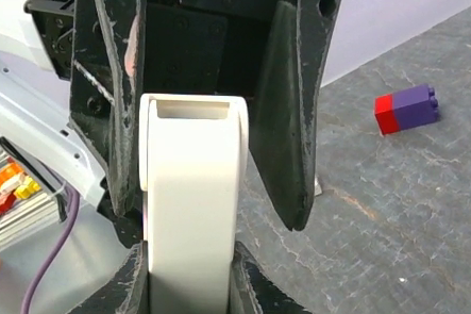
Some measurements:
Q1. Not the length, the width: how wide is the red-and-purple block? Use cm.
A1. 4.2 cm

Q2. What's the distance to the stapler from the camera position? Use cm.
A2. 11.1 cm

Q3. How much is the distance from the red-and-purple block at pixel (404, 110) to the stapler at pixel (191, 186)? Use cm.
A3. 45.9 cm

